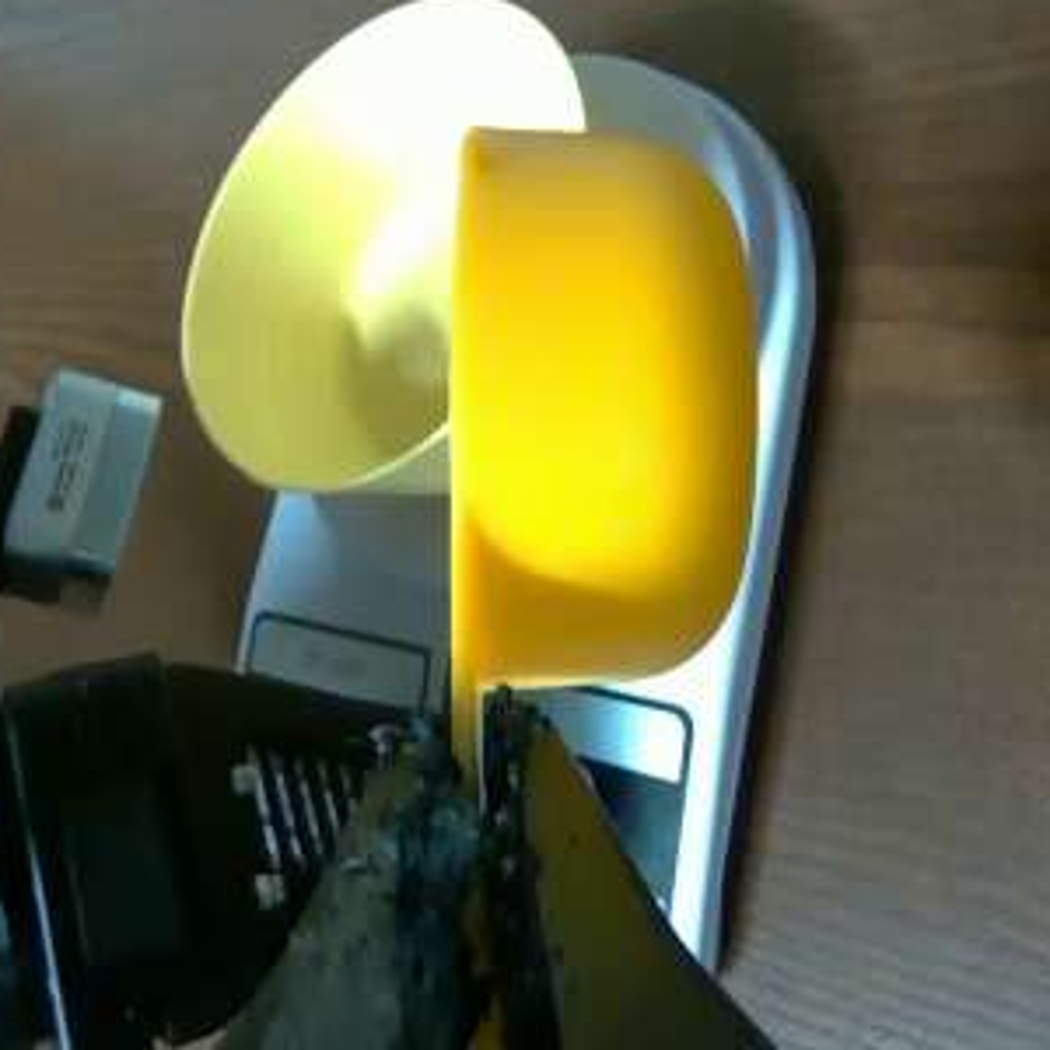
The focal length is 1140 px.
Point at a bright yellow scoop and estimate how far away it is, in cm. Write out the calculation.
Position in the image: (603, 302)
Edges: (603, 138), (603, 680)
Apparent size = 680 - 138 = 542 px
True size ≈ 5.2 cm
Depth = focal length · true size / apparent size = 1140 · 5.2 / 542 = 10.9 cm
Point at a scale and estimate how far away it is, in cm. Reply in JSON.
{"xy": [348, 628], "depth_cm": 30.2}
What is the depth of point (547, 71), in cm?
23.4
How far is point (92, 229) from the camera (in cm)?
51.2
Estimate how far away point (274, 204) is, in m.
0.295
